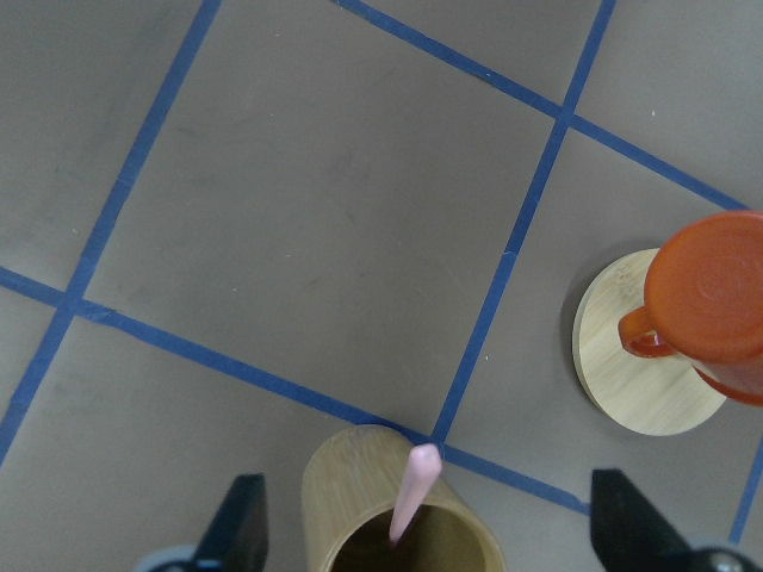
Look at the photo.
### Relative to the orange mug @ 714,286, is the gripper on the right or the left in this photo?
left

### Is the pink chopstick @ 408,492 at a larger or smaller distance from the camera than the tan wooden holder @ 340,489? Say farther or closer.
closer

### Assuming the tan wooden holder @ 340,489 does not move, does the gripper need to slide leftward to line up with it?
yes

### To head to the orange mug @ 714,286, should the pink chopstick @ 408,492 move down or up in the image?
up

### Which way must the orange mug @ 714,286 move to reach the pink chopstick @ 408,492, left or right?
left

